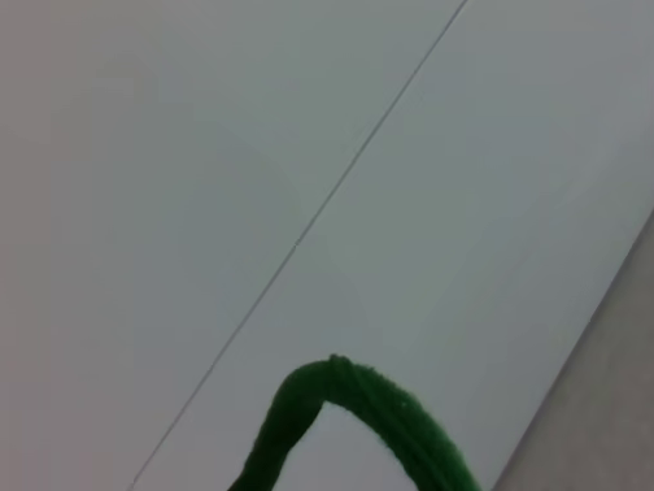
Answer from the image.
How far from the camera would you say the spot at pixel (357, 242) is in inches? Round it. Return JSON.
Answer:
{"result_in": 22}
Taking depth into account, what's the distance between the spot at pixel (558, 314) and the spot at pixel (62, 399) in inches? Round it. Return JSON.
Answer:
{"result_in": 28}
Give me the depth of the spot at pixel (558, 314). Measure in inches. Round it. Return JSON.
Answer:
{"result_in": 39}
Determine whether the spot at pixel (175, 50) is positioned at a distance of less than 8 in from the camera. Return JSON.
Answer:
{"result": false}
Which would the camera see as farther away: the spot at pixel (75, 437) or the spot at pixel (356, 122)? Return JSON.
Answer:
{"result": "spot at pixel (356, 122)"}
